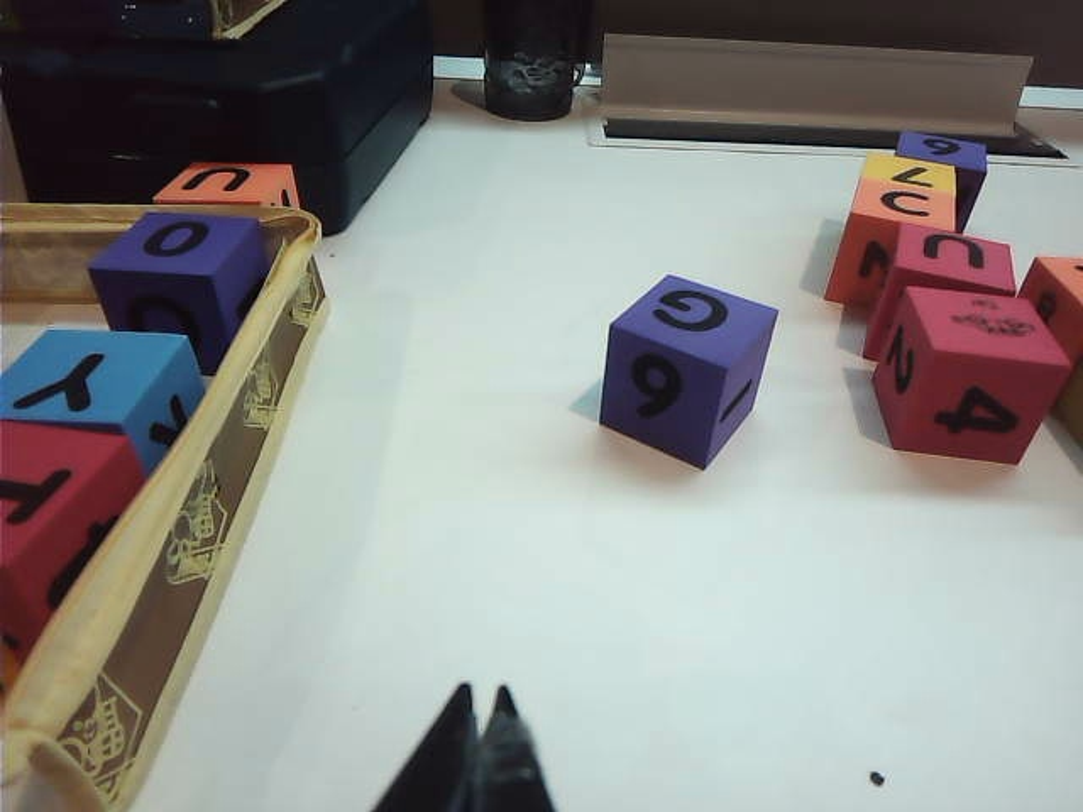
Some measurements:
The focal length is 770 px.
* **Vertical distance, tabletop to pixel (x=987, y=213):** 0.0 centimetres
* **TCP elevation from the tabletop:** 11.6 centimetres
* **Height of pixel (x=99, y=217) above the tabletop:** 4.5 centimetres
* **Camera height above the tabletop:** 20.5 centimetres
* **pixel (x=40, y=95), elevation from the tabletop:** 7.6 centimetres
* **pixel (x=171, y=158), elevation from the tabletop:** 4.8 centimetres
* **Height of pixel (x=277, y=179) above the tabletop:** 5.0 centimetres
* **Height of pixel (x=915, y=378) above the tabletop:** 3.2 centimetres
